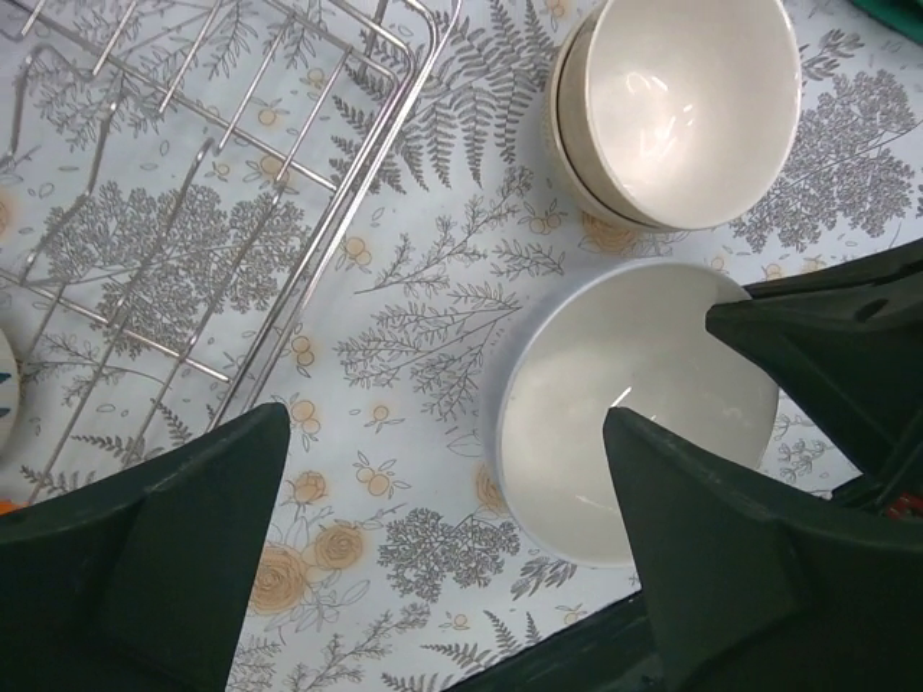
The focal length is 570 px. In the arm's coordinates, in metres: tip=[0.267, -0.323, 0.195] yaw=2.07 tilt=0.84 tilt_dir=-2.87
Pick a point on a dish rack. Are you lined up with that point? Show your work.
Dish rack: at (398, 68)
Spot straight below the gripper: (373, 364)
Error right in the image ≈ 0.012 m
Error up in the image ≈ 0.161 m
Image right, in the arm's axes = (cos(yaw), sin(yaw)) = (cos(2.07), sin(2.07)) = (-0.479, 0.878)
Image up, in the arm's axes = (-sin(yaw), cos(yaw)) = (-0.878, -0.479)
Move = error right * image right + error up * image up = 0.012 * (-0.479, 0.878) + 0.161 * (-0.878, -0.479) = (-0.147, -0.067) m
Goal = tip + move = (0.267, -0.323) + (-0.147, -0.067) = (0.120, -0.390) m
Distance to move = sqrt((-0.147)^2 + (-0.067)^2) = 0.162 m
Lined up (within 0.02 m)? 0.162 >= 0.02, so no
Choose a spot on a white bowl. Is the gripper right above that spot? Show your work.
White bowl: at (681, 97)
Spot straight below the gripper: (373, 364)
Error right in the image ≈ 0.156 m
Error up in the image ≈ 0.144 m
Image right, in the arm's axes = (cos(yaw), sin(yaw)) = (cos(2.07), sin(2.07)) = (-0.479, 0.878)
Image up, in the arm's axes = (-sin(yaw), cos(yaw)) = (-0.878, -0.479)
Move = error right * image right + error up * image up = 0.156 * (-0.479, 0.878) + 0.144 * (-0.878, -0.479) = (-0.201, 0.068) m
Goal = tip + move = (0.267, -0.323) + (-0.201, 0.068) = (0.066, -0.255) m
Distance to move = sqrt((-0.201)^2 + 0.068^2) = 0.212 m
Lined up (within 0.02 m)? 0.212 >= 0.02, so no
